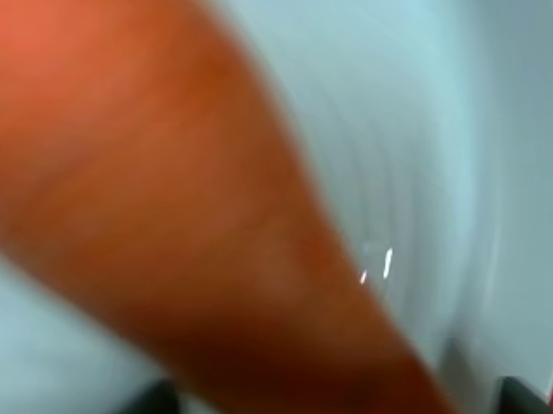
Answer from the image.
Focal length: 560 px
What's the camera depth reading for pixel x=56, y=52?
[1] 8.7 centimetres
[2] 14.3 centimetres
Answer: 1
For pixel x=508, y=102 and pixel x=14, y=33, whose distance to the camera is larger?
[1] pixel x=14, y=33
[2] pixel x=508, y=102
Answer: 2
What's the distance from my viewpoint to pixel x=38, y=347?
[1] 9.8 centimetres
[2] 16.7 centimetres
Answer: 1
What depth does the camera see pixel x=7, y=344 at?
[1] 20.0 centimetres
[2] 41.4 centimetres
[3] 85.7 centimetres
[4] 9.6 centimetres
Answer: 4
